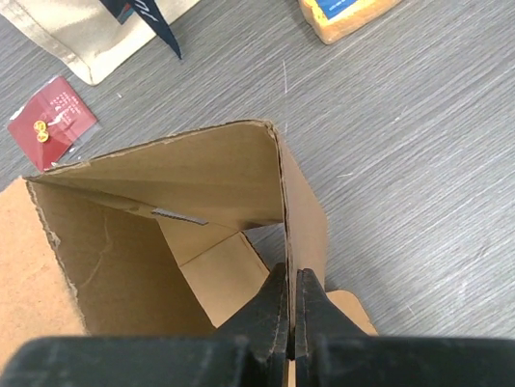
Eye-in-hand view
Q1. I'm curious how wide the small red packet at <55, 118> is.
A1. 6.9 centimetres

